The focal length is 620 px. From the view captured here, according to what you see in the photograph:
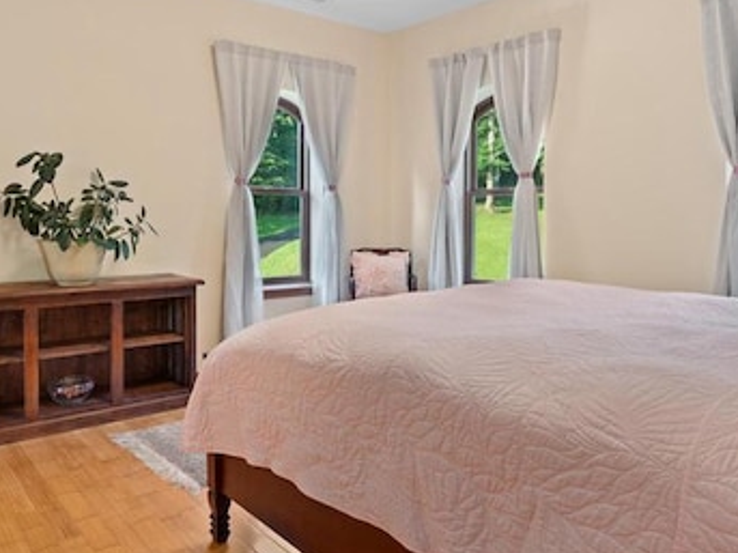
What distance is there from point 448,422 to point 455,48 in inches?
145

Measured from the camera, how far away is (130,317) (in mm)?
3878

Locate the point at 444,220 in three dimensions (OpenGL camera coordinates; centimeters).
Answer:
(56, 42, -453)

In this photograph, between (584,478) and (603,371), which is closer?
(584,478)

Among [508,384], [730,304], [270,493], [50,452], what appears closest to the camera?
[508,384]

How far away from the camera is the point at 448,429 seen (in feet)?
4.50

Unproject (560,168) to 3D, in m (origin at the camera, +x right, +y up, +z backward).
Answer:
(1.19, 0.67, -3.78)

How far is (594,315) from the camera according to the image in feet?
7.15

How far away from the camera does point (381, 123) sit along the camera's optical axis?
197 inches

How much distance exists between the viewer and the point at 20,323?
3.45m

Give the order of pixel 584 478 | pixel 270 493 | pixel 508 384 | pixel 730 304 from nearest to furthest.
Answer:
pixel 584 478 < pixel 508 384 < pixel 270 493 < pixel 730 304

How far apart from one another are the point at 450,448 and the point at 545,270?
2.73 metres

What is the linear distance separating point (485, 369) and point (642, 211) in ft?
7.86

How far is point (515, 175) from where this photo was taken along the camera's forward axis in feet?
13.8

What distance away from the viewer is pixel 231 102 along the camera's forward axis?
13.5 ft

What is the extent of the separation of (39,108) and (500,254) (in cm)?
307

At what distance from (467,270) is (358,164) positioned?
3.98 feet

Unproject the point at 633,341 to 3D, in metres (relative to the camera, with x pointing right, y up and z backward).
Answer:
(0.73, -0.17, -1.72)

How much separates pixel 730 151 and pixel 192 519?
2930mm

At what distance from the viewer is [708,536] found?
963mm

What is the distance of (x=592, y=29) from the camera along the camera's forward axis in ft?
11.7

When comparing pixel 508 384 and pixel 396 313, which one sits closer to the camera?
pixel 508 384

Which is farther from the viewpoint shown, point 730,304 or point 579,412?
point 730,304
